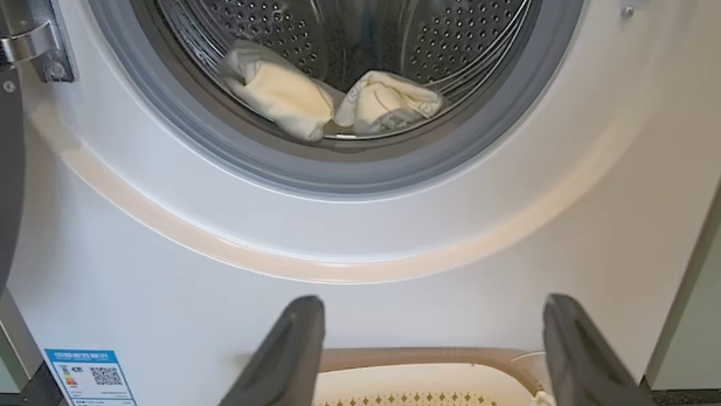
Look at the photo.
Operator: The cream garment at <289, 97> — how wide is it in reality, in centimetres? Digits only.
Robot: 5.2
